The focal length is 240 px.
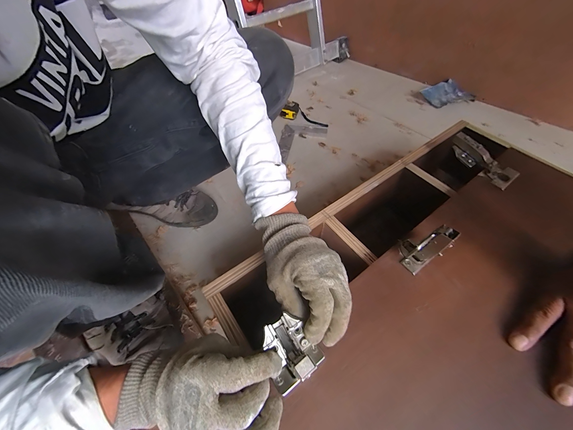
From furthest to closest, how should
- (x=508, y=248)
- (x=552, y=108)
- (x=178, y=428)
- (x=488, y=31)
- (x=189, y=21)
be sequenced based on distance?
(x=552, y=108), (x=488, y=31), (x=508, y=248), (x=189, y=21), (x=178, y=428)

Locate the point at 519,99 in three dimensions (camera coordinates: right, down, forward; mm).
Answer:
(948, -472, 985)

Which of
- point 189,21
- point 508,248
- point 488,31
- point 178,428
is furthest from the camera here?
point 488,31

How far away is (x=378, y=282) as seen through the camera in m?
0.315

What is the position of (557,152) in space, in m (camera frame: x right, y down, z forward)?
(0.775, -0.179, 0.690)

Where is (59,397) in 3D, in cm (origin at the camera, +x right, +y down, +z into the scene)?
(-19.8, 16.0, 21.1)

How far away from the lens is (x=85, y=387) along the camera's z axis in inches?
8.88

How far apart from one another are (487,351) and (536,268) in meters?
0.139

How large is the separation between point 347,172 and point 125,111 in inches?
20.41

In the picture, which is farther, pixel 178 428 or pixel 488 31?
pixel 488 31

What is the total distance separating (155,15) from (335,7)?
3.656ft

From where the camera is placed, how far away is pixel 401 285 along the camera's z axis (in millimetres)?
311

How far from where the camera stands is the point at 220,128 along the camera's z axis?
1.005ft

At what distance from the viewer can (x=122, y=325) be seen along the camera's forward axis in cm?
35.4

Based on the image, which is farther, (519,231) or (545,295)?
(519,231)

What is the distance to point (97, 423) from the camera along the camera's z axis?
221 millimetres

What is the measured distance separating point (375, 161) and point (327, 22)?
0.798 meters

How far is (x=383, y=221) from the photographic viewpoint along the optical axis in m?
0.576

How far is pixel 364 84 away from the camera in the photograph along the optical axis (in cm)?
94.7

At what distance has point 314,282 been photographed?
24.0 cm

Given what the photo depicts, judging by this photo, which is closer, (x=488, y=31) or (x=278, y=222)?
(x=278, y=222)

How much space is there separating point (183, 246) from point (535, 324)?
0.580m

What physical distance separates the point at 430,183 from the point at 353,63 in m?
0.877
